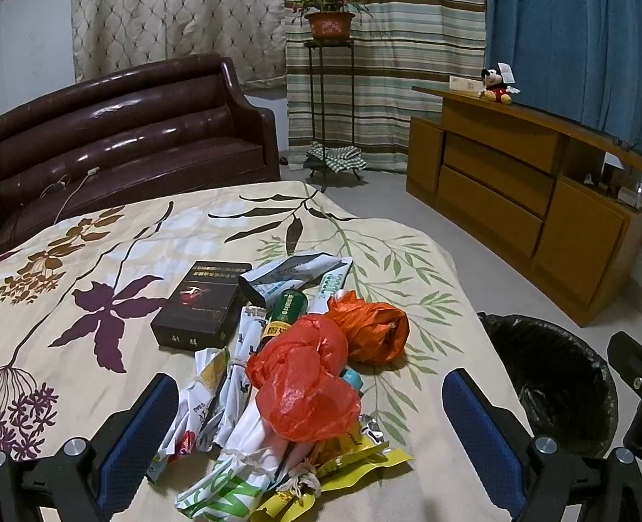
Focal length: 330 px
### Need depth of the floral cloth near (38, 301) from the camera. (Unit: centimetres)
26.7 centimetres

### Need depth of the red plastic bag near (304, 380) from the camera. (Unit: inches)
5.4 inches

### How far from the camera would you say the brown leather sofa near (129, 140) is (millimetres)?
1692 millimetres

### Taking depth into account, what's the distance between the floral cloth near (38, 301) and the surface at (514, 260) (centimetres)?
156.9 centimetres

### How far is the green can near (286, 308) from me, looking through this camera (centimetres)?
23.2 centimetres

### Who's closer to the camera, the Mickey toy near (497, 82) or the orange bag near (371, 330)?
the orange bag

